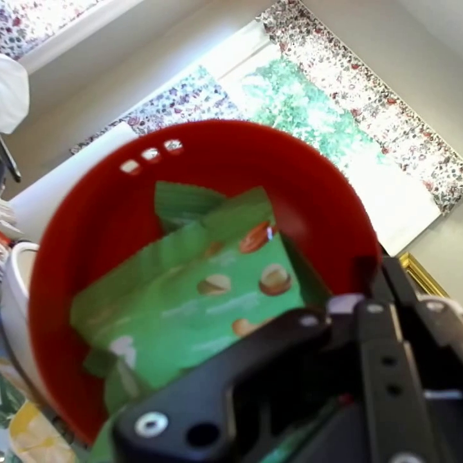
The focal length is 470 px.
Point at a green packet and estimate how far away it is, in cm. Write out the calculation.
Location: (202, 289)
Edges: (96, 349), (282, 242)
Apparent size = √((282 − 96)² + (349 − 242)²) = 215 px
Physical size ≈ 6.9 cm
Depth = focal length × physical size ÷ apparent size = 470 × 6.9 ÷ 215 = 15.1 cm
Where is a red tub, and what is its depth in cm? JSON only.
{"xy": [240, 161], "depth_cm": 18.4}
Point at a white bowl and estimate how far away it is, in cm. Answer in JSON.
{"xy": [15, 308], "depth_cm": 48.5}
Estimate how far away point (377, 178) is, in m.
2.205
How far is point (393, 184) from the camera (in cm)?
219.7
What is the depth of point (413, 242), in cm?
210.7
